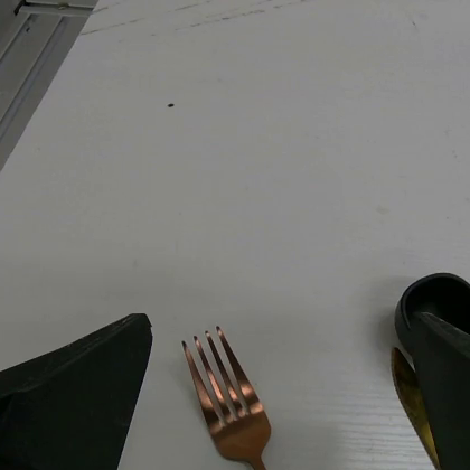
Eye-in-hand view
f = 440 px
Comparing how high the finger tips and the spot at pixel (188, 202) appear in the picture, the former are lower.
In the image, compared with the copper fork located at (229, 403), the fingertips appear higher.
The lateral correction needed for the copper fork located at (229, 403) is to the left.
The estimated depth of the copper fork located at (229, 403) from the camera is 0.210 metres.
